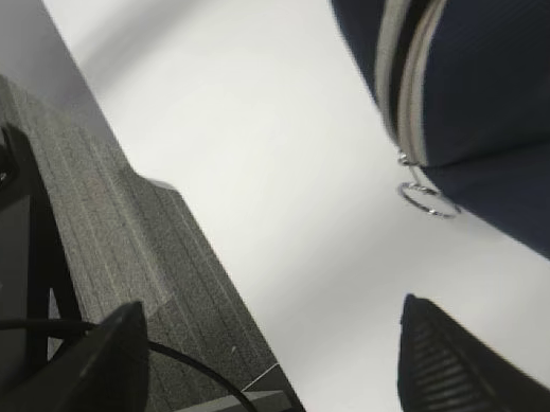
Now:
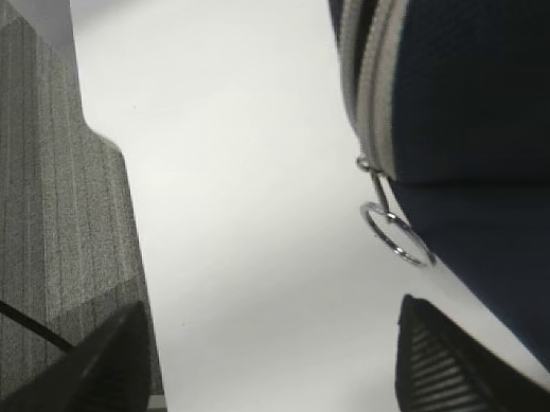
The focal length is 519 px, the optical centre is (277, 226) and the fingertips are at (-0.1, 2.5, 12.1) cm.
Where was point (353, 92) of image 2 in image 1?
[391, 113]
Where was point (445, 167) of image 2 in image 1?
[464, 151]
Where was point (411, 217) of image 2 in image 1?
[441, 187]
